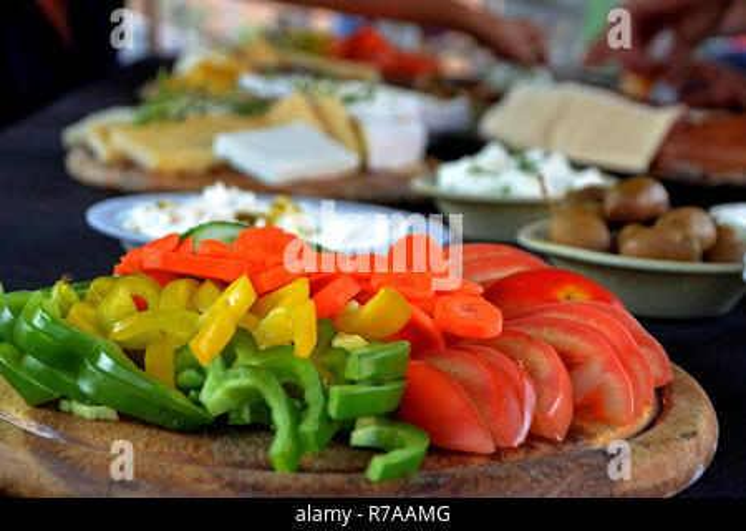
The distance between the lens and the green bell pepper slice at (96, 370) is 25.3 inches.
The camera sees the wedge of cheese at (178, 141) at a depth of 44.9 inches.
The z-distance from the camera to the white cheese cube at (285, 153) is 43.9 inches.
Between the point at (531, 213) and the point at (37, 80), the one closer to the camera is the point at (531, 213).
